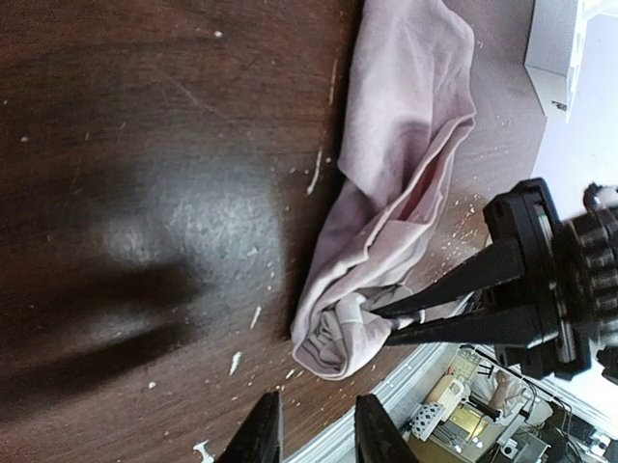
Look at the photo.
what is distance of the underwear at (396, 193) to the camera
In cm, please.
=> 13.2
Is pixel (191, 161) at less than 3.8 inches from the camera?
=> Yes
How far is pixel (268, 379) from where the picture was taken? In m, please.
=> 0.146
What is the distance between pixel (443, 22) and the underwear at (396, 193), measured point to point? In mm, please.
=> 83
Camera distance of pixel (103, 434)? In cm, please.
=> 8.3
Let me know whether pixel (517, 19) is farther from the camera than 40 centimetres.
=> No
